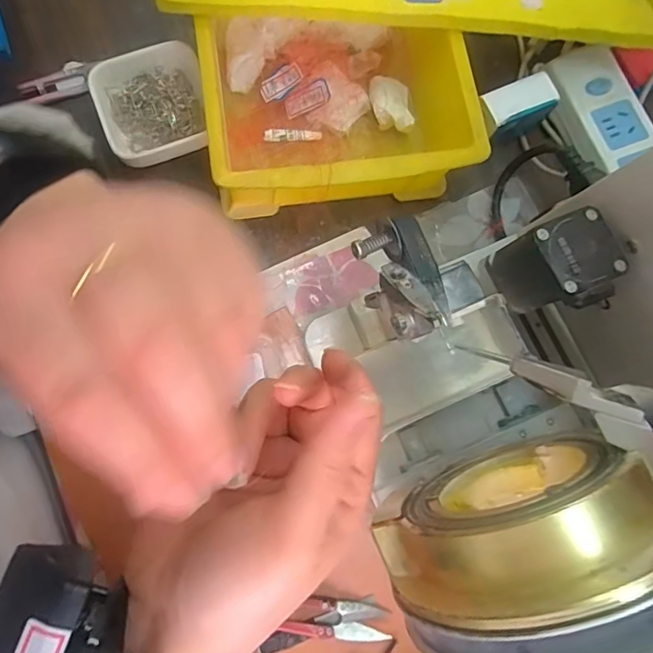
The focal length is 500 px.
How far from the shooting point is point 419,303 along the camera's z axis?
0.755 feet

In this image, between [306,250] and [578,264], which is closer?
[578,264]

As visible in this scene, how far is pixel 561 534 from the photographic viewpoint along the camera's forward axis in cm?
17.2

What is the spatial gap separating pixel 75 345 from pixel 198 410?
0.03 metres

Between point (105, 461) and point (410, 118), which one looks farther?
point (410, 118)

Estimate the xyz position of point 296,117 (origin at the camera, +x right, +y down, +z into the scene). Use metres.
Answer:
(-0.024, -0.165, 0.378)

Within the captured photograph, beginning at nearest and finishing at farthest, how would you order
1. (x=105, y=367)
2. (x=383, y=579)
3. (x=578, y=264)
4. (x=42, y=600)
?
(x=105, y=367)
(x=42, y=600)
(x=578, y=264)
(x=383, y=579)

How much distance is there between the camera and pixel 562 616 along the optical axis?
160 mm

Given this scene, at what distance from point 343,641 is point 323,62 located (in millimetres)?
410

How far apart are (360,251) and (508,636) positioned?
15.7cm

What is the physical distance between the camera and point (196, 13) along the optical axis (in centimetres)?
31.0

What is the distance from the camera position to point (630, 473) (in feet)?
0.59

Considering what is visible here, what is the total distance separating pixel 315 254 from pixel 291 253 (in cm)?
1.8

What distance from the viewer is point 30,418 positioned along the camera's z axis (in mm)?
332

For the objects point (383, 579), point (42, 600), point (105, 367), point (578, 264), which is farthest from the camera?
point (383, 579)

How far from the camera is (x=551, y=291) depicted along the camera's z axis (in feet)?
0.94

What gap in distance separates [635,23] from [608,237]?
18.0 centimetres

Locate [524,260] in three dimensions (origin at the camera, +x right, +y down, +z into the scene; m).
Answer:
(0.111, -0.039, 0.294)

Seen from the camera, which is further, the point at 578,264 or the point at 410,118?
the point at 410,118

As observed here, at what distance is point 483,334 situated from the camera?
0.36 meters

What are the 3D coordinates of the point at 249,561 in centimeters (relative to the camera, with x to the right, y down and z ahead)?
(-2.7, 8.0, 17.6)

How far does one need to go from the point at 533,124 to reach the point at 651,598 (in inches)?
13.13

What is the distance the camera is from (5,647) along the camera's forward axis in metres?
0.16
